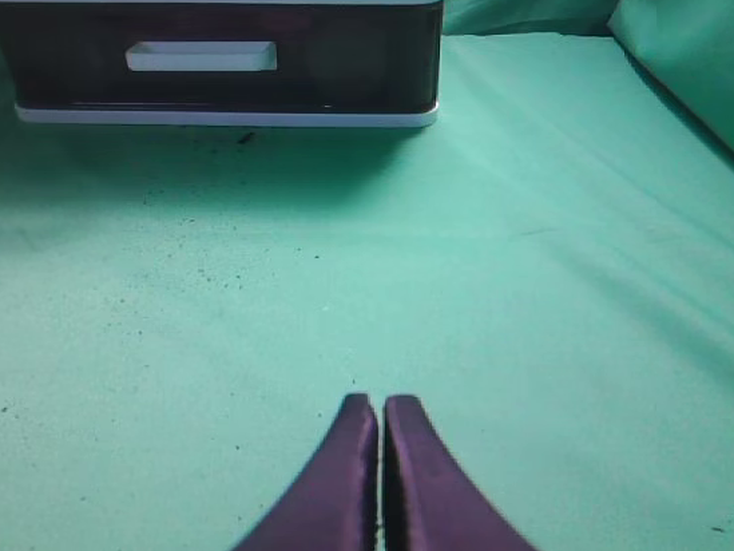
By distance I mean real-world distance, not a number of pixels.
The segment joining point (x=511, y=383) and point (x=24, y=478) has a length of 20.9 centimeters.
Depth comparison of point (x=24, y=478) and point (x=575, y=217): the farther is point (x=575, y=217).
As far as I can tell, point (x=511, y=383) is 30.1 centimeters from the camera.
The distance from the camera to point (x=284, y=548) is 7.2 centimeters.
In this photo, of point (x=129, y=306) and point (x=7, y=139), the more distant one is point (x=7, y=139).
